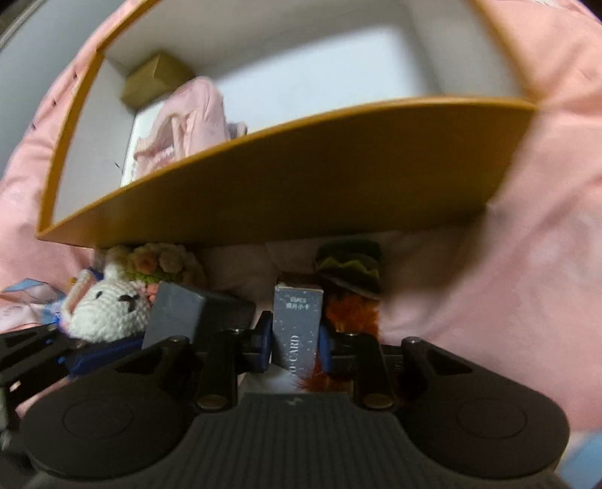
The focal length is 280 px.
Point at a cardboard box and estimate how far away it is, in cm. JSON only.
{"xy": [297, 294], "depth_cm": 11.2}
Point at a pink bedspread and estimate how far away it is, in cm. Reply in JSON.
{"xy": [506, 291], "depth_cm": 9.9}
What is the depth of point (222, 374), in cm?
6.8
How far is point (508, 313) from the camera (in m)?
0.10
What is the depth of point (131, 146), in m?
0.24
